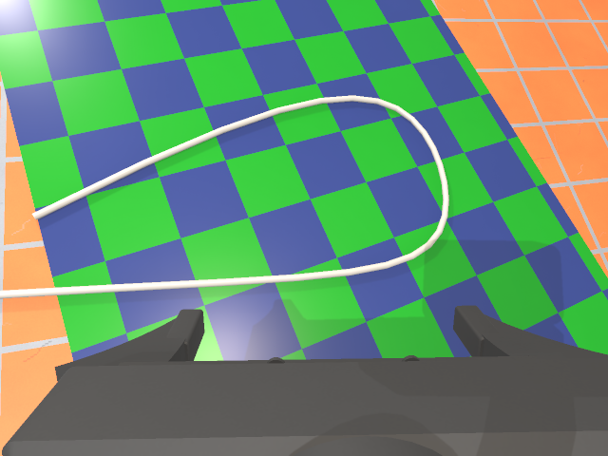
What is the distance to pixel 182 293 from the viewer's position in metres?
0.245

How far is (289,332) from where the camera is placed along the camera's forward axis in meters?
0.249

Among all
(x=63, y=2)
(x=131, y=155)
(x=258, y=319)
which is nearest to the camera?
(x=258, y=319)

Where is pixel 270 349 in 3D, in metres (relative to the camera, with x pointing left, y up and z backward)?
(0.018, -0.065, -0.243)

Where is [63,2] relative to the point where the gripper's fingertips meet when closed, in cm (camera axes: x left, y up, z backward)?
(17.0, 18.4, -13.8)

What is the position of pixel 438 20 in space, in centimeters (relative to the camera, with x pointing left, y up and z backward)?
(-11.1, 17.1, -37.2)

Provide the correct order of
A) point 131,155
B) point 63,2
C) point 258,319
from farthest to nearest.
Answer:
1. point 63,2
2. point 131,155
3. point 258,319

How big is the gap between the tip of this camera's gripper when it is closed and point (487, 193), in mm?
200

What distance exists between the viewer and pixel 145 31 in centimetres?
30.6

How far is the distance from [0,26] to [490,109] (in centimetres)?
34.1

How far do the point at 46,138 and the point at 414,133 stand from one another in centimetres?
23.6

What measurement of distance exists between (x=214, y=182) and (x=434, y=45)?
216mm

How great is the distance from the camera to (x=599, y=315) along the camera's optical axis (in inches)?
11.59

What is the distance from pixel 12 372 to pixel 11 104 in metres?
0.154

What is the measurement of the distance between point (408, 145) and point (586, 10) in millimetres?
261

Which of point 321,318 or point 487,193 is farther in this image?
point 487,193

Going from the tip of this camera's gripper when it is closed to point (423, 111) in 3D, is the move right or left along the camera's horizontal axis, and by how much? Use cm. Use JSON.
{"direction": "right", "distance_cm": 7.8}

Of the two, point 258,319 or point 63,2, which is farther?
point 63,2

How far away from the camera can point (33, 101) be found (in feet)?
0.885

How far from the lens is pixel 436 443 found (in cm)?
8.4

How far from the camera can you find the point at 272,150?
29.1 centimetres

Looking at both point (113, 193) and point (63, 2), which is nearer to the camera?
point (113, 193)

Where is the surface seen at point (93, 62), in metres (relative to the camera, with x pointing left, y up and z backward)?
(0.134, 0.106, -0.289)

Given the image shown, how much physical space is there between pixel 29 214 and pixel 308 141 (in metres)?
0.169

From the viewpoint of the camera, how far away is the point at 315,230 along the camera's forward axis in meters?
0.276

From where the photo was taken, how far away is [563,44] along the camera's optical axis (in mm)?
395
